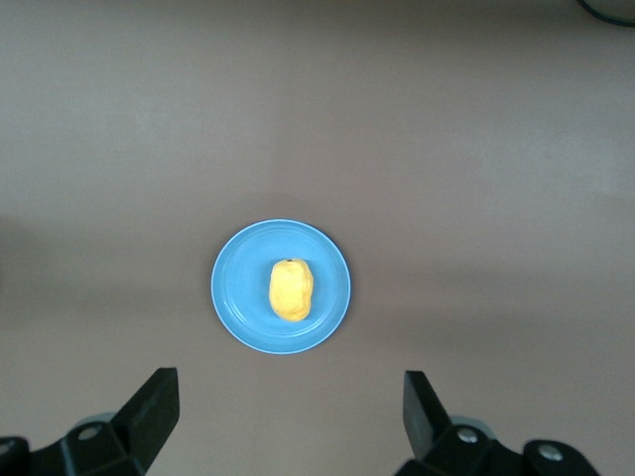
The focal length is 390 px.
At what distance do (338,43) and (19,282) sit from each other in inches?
22.94

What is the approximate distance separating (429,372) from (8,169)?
2.254ft

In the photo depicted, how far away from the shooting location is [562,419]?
1.947ft

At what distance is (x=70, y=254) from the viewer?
0.564m

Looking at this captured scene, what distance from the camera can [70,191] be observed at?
21.68 inches

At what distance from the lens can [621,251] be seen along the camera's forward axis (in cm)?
55.8

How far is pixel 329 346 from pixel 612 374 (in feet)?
1.431

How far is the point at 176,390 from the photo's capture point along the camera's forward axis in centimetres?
14.9

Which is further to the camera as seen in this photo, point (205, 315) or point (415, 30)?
point (205, 315)

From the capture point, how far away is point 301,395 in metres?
0.593

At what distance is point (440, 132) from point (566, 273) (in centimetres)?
28.1

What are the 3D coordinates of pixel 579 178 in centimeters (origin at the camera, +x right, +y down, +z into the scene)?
(37.1, -8.8, 54.3)

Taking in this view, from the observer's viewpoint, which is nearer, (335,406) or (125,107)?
(125,107)

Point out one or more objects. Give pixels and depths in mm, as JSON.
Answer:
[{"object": "plate", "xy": [237, 288], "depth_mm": 562}]

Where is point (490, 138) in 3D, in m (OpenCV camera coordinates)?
(0.240, -0.142, 0.536)

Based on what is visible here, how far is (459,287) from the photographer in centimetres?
56.7

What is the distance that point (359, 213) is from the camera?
1.813 ft

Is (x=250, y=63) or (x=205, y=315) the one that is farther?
(x=205, y=315)
